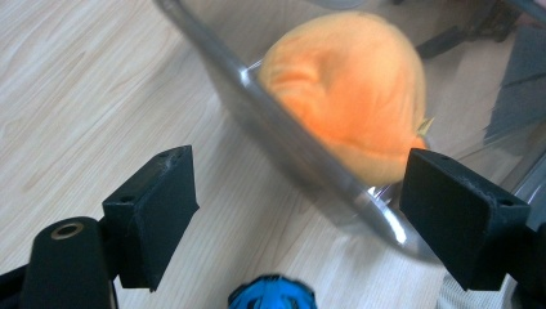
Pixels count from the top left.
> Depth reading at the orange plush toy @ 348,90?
19.1cm
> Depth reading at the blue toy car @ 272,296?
20.2cm
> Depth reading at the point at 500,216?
6.4cm
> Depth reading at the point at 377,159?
19.0cm
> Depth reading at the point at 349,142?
19.0cm
